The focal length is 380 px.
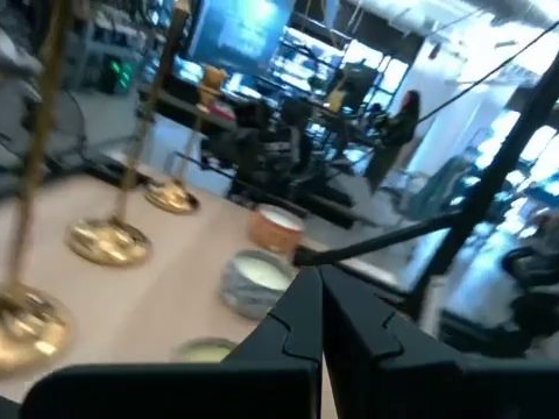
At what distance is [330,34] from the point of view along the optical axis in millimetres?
3774

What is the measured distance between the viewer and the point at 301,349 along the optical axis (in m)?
0.061

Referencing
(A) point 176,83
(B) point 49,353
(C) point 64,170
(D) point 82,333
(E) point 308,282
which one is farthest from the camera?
(A) point 176,83

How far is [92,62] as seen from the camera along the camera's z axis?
14.085ft

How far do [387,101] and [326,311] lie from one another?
4078 mm

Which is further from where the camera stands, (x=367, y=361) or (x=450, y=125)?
(x=450, y=125)

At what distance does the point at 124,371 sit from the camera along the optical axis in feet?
0.115

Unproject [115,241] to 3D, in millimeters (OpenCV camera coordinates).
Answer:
(-136, 27, 311)

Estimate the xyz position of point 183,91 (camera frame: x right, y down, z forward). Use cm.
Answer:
(-27.6, -33.9, 108.1)

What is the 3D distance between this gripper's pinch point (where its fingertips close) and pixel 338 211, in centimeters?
99.1

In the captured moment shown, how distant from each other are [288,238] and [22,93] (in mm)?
2608

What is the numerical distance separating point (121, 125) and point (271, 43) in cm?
291.4

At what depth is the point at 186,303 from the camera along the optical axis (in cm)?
29.6

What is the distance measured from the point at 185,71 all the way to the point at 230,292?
927 millimetres

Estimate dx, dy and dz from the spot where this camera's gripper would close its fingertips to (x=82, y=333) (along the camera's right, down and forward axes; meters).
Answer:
(-0.132, 0.057, 0.121)

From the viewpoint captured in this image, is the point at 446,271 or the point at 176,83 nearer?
the point at 446,271

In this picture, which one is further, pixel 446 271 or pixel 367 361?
pixel 446 271

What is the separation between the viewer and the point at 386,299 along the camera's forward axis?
0.778 metres

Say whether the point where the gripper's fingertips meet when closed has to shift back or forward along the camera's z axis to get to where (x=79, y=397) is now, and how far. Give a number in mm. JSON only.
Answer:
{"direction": "back", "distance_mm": 74}

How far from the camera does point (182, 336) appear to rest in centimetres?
26.2

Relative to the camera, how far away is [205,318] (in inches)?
11.35

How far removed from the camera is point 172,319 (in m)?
0.274

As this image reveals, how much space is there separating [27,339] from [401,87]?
4.100m

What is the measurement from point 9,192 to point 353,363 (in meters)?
0.668

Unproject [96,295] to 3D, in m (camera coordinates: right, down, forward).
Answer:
(-0.130, 0.061, 0.266)

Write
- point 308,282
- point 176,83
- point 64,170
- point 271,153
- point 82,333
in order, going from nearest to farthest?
point 308,282 → point 82,333 → point 271,153 → point 64,170 → point 176,83

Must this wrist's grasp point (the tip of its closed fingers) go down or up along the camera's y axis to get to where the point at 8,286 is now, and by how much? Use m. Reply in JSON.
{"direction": "down", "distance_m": 0.021}
